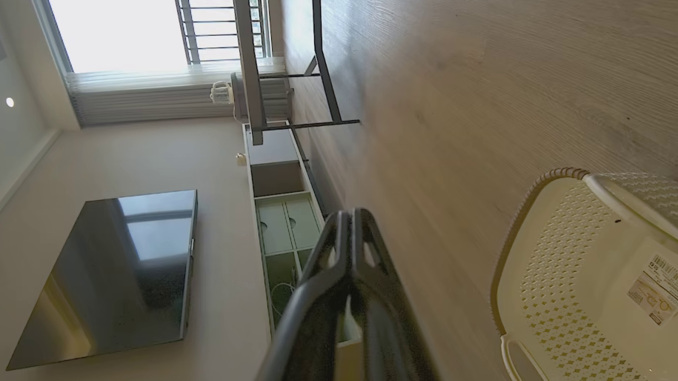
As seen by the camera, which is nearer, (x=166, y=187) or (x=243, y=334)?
(x=243, y=334)

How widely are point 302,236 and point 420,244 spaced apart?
0.801m

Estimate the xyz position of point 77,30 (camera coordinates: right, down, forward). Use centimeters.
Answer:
(-240.0, -146.2, 325.5)

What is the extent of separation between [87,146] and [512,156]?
353.0 centimetres

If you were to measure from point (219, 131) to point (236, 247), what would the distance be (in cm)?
150.8

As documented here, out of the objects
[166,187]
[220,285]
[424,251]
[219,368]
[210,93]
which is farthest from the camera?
[210,93]

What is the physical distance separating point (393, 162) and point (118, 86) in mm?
3160

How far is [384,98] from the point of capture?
1.273 m

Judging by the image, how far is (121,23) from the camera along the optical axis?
3.307 meters

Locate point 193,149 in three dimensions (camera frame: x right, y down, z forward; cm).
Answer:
(-124.1, -35.5, 315.6)

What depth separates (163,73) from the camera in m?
3.525

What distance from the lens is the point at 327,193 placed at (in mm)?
2428

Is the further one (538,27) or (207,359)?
(207,359)

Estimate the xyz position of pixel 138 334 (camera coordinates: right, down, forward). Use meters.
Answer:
(-0.895, 0.644, 1.707)

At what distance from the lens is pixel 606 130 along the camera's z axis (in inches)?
18.88

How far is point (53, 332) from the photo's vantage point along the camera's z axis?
1691mm

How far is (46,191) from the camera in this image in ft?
8.759

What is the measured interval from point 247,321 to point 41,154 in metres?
2.484

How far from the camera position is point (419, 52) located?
979 mm

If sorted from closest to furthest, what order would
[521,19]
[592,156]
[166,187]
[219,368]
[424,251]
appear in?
[592,156] < [521,19] < [424,251] < [219,368] < [166,187]

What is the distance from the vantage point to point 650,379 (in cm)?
45.9

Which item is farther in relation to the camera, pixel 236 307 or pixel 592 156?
pixel 236 307

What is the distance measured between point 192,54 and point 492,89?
359.2cm
